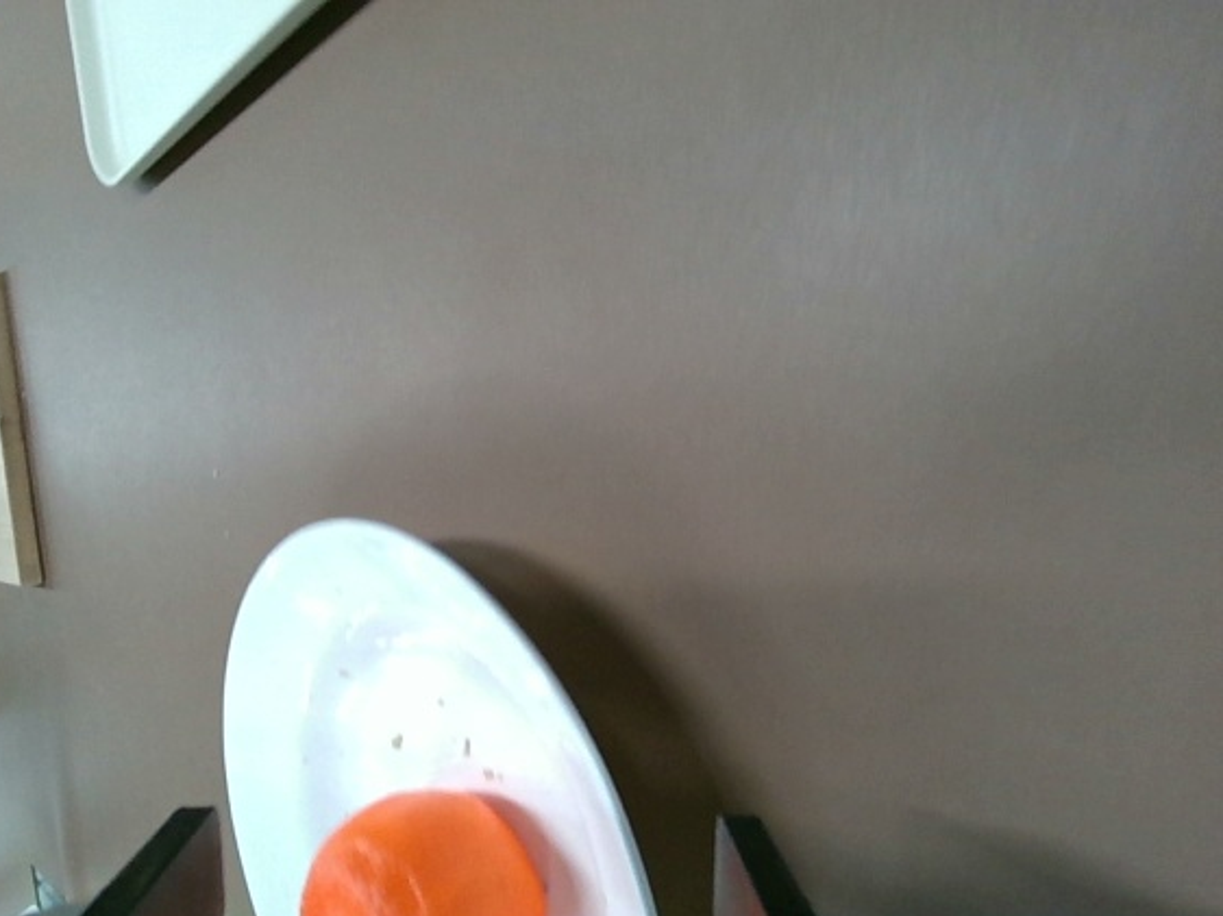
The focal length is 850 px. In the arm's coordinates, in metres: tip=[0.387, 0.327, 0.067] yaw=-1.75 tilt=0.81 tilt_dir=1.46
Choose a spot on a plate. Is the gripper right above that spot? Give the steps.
Plate: at (379, 673)
Spot straight below the gripper: (701, 721)
Offset right in the picture ≈ -0.134 m
Offset up in the picture ≈ -0.018 m, after correcting for the viewing angle (in raw pixels, the point is above the landing spot)
Picture right, in the arm's axes = (cos(yaw), sin(yaw)) = (cos(-1.75), sin(-1.75)) = (-0.178, -0.984)
Picture up, in the arm's axes = (-sin(yaw), cos(yaw)) = (0.984, -0.178)
Move = offset right × picture right + offset up × picture up = -0.134 × (-0.178, -0.984) + (-0.018) × (0.984, -0.178) = (0.006, 0.135) m
Target = tip + move = (0.387, 0.327) + (0.006, 0.135) = (0.393, 0.462) m
Length of the move = √(0.006² + 0.135²) = 0.135 m
Lined up (within 0.02 m)? 0.135 ≥ 0.02, so no
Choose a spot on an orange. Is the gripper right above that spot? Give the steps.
Orange: at (423, 908)
Spot straight below the gripper: (701, 721)
Offset right in the picture ≈ -0.047 m
Offset up in the picture ≈ -0.049 m
Picture right, in the arm's axes = (cos(yaw), sin(yaw)) = (cos(-1.75), sin(-1.75)) = (-0.178, -0.984)
Picture up, in the arm's axes = (-sin(yaw), cos(yaw)) = (0.984, -0.178)
Move = offset right × picture right + offset up × picture up = -0.047 × (-0.178, -0.984) + (-0.049) × (0.984, -0.178) = (-0.040, 0.055) m
Target = tip + move = (0.387, 0.327) + (-0.040, 0.055) = (0.347, 0.382) m
Length of the move = √((-0.040)² + 0.055²) = 0.068 m
Lined up (within 0.02 m)? 0.068 ≥ 0.02, so no
